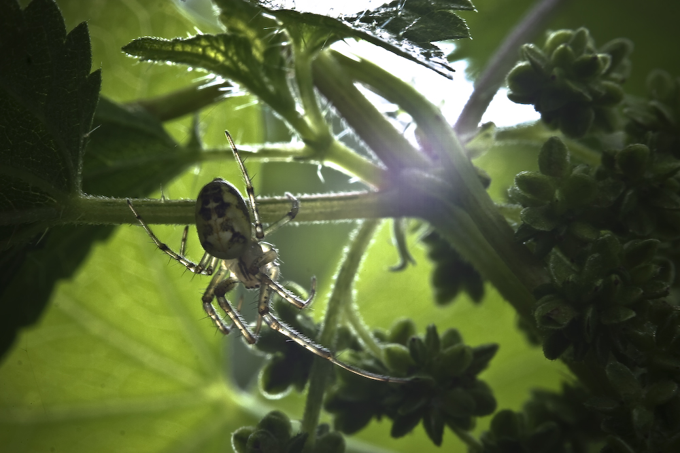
(1) What distance separates the green leaf at column 231, row 60 from the camera?
(1) 6.9 centimetres
(2) 4.5 centimetres
Solution: (2)
(2) How far from the hairy green stem at column 187, row 210 is the green leaf at column 231, row 60, in centimetres?
Solution: 0.8 centimetres
